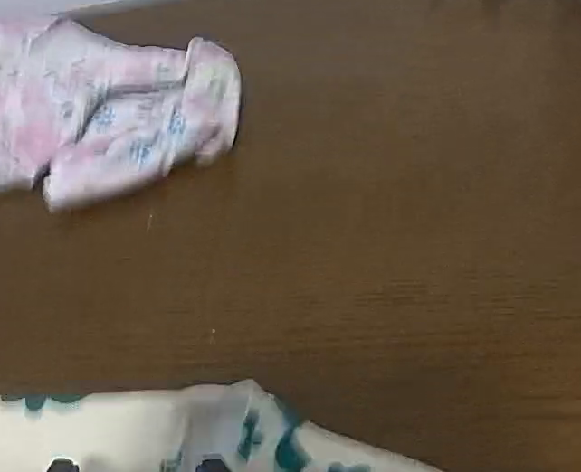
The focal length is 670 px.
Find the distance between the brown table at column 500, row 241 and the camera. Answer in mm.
about 227 mm
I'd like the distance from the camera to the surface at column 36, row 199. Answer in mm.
about 273 mm
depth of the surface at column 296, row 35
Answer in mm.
about 360 mm
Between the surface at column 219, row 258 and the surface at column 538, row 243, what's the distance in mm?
about 112 mm
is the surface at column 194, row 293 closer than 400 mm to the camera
yes
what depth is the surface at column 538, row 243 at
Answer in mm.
about 225 mm
